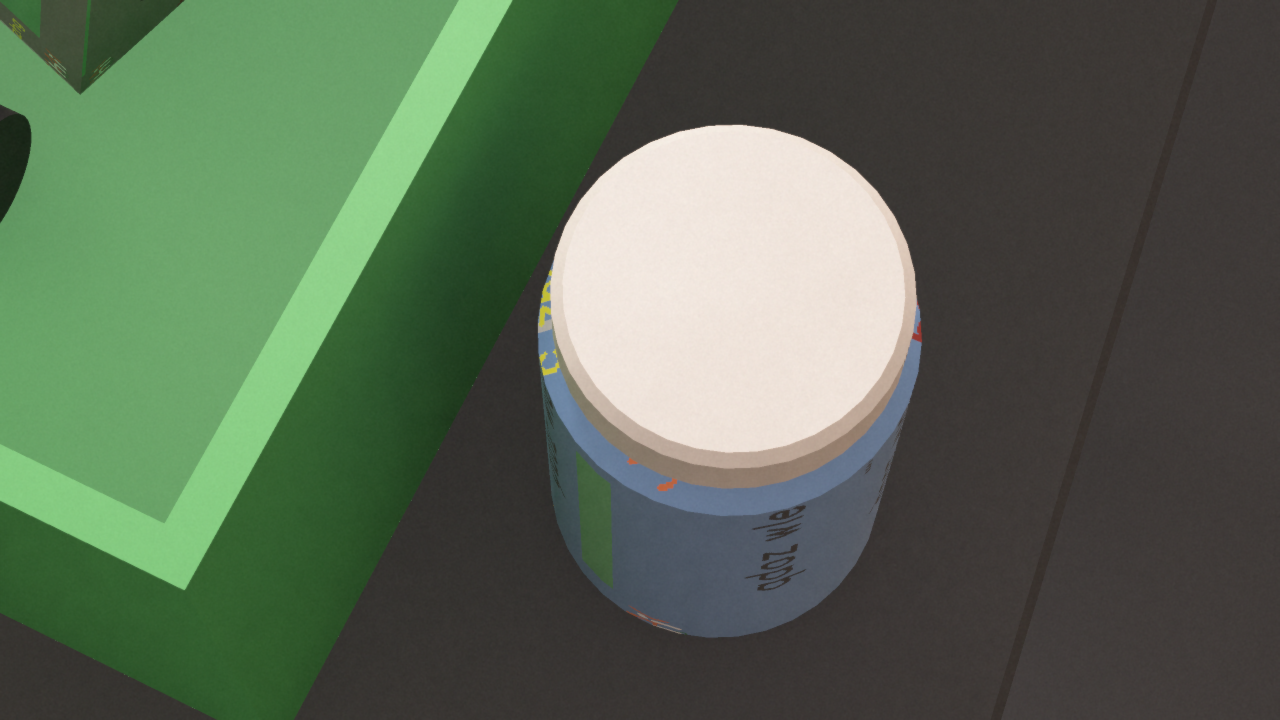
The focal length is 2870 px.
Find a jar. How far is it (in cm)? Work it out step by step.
Position in the image: (725, 376)
Opposite edges: (538, 326), (900, 432)
Span in pixels = sqrt((900 - 538)**2 + (432 - 326)**2) = 377 px
Actual span ~ 6.2 cm
Depth = focal length * actual span / span in pixels = 2870 * 6.2 / 377 = 47.2 cm
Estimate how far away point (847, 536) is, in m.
0.51
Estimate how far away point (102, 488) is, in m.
0.56
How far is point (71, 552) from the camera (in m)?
0.45
